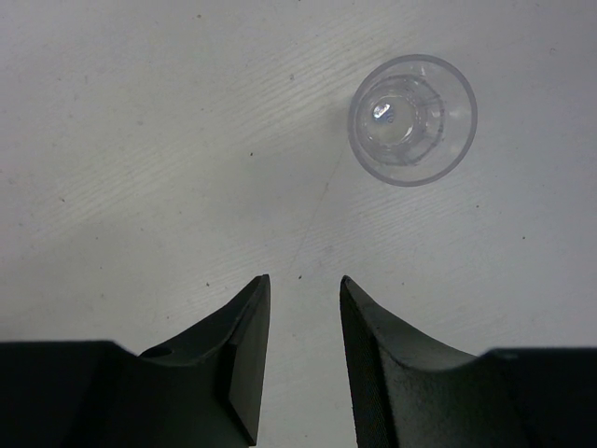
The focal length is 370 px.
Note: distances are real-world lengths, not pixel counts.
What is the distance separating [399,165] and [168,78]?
168 mm

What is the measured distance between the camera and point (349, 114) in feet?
0.81

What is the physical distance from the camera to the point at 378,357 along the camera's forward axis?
0.07 m

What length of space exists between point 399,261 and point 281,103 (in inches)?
5.61

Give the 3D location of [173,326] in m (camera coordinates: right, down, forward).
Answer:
(-0.111, 0.080, 0.305)

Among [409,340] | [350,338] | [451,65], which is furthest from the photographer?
[451,65]

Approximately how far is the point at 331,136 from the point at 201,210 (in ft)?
0.36

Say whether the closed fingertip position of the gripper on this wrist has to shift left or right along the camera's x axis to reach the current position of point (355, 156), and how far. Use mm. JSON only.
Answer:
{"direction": "right", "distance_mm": 35}

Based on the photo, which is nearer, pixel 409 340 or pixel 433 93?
pixel 409 340

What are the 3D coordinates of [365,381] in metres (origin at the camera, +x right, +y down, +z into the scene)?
(0.013, 0.034, 0.083)

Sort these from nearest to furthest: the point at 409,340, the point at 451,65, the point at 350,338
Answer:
the point at 409,340
the point at 350,338
the point at 451,65

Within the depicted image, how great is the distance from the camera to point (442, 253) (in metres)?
0.27

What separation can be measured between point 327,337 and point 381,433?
0.782 feet

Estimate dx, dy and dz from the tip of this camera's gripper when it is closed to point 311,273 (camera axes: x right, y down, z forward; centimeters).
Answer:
(0.5, 1.5, 13.3)

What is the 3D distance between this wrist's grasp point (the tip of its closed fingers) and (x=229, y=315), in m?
0.05

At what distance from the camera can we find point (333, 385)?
314 mm

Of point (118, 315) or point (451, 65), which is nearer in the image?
point (451, 65)

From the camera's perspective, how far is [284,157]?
0.26 meters

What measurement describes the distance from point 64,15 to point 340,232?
23.4 centimetres

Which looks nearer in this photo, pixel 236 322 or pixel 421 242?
pixel 236 322

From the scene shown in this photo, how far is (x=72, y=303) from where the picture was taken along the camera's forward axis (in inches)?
11.98

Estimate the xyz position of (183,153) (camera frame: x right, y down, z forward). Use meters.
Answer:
(-0.087, -0.054, 0.260)

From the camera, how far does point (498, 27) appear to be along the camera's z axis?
225mm

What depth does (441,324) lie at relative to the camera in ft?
0.95

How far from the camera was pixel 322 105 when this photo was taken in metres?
0.24

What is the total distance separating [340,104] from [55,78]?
0.20m

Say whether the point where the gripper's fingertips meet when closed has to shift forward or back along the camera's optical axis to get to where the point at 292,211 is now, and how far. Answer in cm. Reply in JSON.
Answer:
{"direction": "forward", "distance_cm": 11.9}
